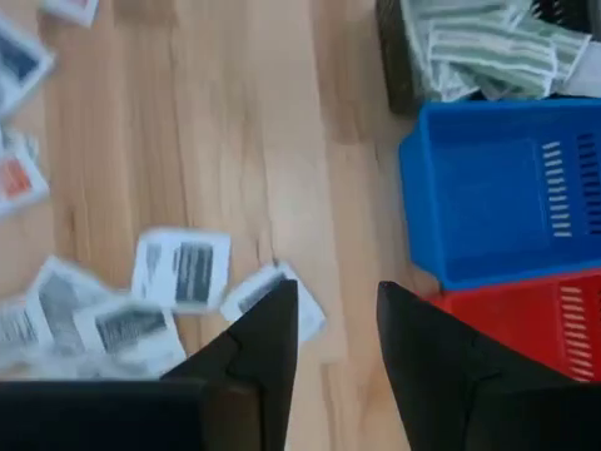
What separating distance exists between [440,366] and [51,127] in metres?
0.259

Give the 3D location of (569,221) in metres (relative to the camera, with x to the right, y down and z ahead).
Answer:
(0.207, -0.003, 0.311)

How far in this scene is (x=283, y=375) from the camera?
0.258 feet

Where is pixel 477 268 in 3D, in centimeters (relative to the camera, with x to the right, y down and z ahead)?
(12.1, 3.0, 27.8)

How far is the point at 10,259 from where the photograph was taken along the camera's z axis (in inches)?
9.15

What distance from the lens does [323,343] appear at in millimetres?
277

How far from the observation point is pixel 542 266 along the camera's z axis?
0.266 m

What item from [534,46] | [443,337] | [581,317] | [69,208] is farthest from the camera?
[581,317]

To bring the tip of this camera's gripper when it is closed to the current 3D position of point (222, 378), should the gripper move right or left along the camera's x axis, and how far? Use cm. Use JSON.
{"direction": "left", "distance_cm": 2.2}

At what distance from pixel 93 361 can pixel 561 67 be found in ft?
1.195

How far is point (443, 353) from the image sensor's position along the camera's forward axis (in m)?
0.068

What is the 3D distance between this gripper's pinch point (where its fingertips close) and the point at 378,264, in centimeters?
18.7

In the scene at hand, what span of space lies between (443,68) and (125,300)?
0.250m

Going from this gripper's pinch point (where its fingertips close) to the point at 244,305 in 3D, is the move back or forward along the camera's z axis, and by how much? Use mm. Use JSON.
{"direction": "forward", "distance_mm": 154}

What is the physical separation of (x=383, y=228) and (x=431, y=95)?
3.77 inches

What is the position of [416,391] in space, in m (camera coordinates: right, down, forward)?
(0.023, 0.032, 0.079)

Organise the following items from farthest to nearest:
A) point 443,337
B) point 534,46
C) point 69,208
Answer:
point 534,46 > point 69,208 > point 443,337

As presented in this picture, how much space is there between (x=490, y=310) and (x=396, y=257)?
0.285 feet

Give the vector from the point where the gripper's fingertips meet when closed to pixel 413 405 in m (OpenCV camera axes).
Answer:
(0.012, 0.017, -0.028)

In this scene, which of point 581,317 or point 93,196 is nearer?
point 93,196

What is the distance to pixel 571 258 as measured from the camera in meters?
0.280

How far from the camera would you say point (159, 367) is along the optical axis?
246 mm

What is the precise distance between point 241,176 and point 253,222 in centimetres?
3.2

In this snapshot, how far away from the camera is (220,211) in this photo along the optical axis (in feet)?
0.870

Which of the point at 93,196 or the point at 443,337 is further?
the point at 93,196

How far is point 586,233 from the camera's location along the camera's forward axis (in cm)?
30.0

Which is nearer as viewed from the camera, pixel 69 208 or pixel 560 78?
pixel 69 208
